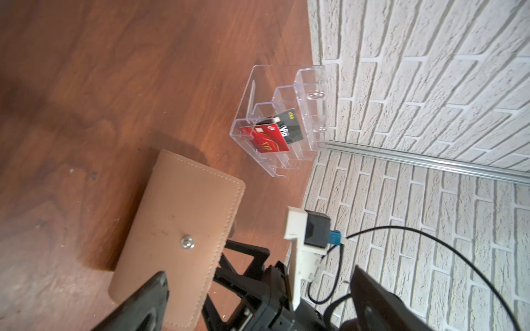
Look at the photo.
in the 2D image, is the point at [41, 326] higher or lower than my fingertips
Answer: The point at [41, 326] is lower in the 2D image.
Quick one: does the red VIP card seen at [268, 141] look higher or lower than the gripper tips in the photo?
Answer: The red VIP card seen at [268, 141] is higher in the photo.
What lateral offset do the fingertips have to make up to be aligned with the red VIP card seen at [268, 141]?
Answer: About 1.3 centimeters right, I think.
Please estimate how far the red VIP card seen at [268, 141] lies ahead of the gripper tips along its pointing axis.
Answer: About 21.6 centimeters, forward only.
